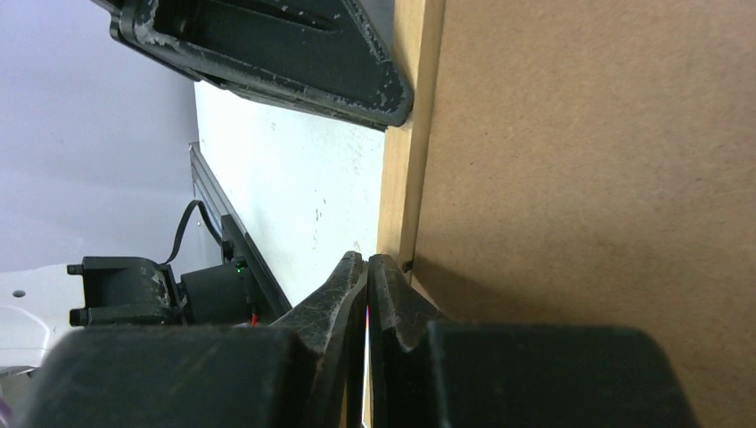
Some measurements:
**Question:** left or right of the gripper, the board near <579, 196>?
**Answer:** right

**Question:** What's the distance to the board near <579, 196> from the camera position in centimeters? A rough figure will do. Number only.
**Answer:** 10

